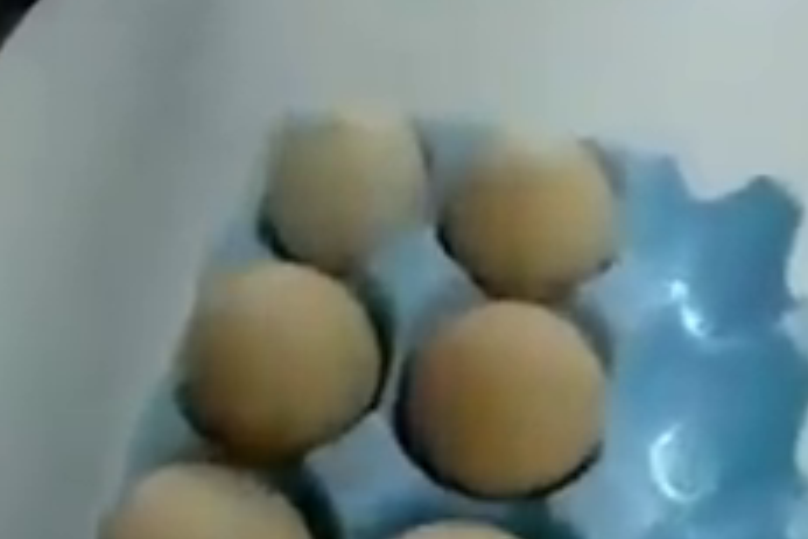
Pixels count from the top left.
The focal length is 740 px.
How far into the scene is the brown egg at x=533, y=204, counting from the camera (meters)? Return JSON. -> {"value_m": 0.155}
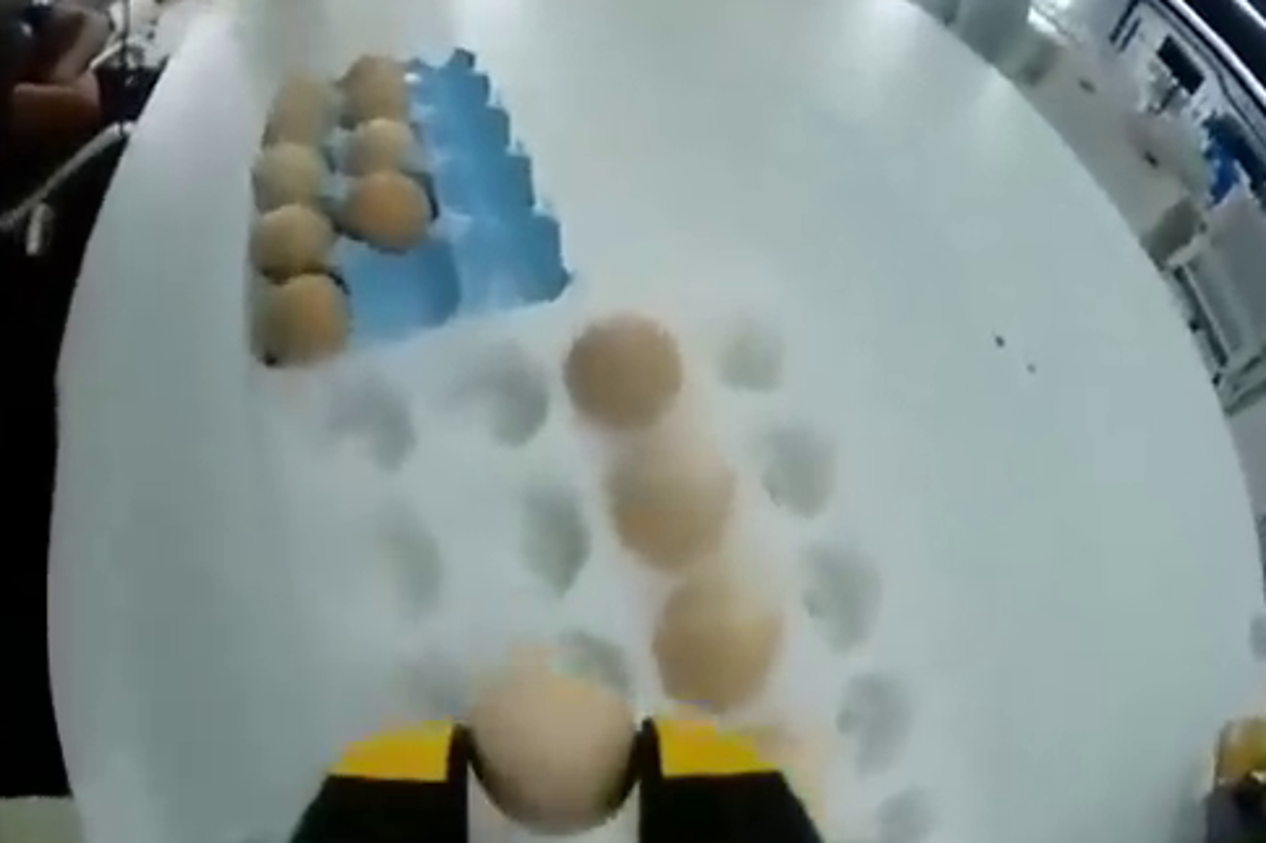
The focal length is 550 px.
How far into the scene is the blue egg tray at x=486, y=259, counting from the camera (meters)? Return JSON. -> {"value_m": 0.221}
